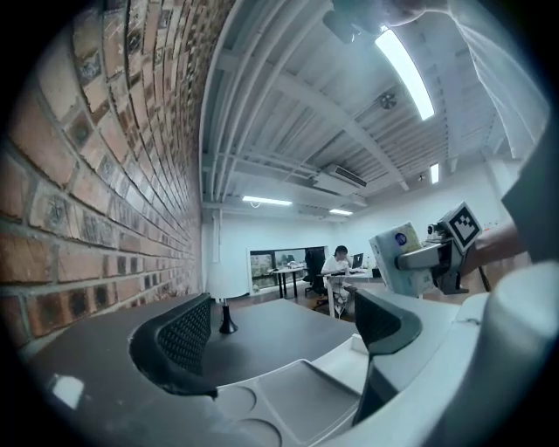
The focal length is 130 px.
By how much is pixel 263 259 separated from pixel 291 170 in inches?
111.36

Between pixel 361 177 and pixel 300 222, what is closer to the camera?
pixel 361 177

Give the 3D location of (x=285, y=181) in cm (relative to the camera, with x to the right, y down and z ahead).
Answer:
(5.5, -90.1, 271.3)

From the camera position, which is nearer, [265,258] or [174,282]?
[174,282]

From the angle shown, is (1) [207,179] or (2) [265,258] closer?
(1) [207,179]

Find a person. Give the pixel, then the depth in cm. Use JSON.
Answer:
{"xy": [340, 261], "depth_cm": 212.0}

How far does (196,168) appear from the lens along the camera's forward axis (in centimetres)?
148.5

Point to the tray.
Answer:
(297, 407)

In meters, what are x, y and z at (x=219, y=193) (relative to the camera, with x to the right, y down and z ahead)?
(-1.396, -0.674, 2.731)

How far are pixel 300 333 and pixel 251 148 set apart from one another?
2.505 metres

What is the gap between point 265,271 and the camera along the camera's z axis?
158.81 inches

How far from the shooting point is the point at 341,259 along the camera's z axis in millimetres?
2144

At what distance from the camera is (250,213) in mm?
3599

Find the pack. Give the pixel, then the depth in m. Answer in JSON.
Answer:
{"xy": [401, 279], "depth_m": 0.168}

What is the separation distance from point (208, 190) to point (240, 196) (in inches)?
34.01

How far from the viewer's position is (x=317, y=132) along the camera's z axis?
1849 mm

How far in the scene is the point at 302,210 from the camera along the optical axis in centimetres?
432.0

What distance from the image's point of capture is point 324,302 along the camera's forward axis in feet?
8.414

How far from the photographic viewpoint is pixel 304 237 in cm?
471.7

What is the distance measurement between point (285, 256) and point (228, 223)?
2096 millimetres
